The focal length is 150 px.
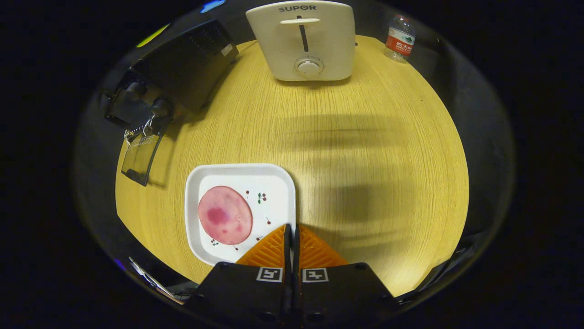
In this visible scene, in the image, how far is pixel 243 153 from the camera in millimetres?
180

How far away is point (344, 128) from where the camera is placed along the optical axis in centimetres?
16.6

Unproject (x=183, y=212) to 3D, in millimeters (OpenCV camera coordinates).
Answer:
(-175, 75, 174)

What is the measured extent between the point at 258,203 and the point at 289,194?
3.7 centimetres

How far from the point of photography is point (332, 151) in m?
0.161

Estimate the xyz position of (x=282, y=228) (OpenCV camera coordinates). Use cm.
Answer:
(-1.3, 6.5, 13.7)

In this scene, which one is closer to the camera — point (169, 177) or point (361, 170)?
point (361, 170)

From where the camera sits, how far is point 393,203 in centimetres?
13.4

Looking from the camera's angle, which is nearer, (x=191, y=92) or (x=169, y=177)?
(x=191, y=92)

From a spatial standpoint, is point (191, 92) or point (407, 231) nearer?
point (407, 231)

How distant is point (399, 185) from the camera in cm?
13.7

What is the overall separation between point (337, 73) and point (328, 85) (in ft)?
0.114

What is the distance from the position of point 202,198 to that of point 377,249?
0.225 metres

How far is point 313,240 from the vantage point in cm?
11.4

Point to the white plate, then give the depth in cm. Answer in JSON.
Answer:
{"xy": [278, 183], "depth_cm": 16.1}

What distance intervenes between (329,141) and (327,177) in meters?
0.047

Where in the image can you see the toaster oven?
(182, 68)

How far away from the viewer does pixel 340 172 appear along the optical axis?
153 millimetres

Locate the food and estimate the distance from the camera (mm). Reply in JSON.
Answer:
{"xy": [225, 215], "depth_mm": 159}

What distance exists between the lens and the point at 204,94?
0.643ft
